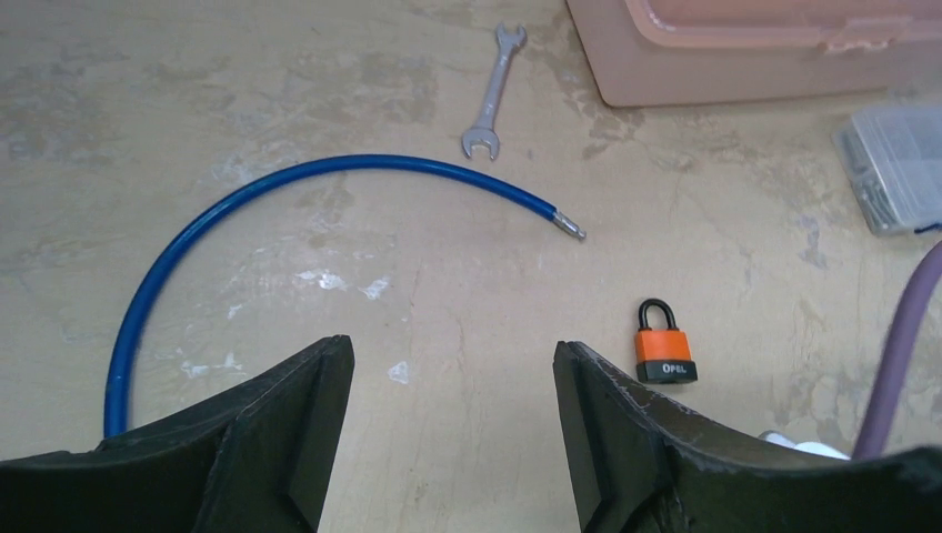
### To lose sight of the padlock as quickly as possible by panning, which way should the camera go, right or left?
left

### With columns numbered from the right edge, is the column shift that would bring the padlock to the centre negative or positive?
positive

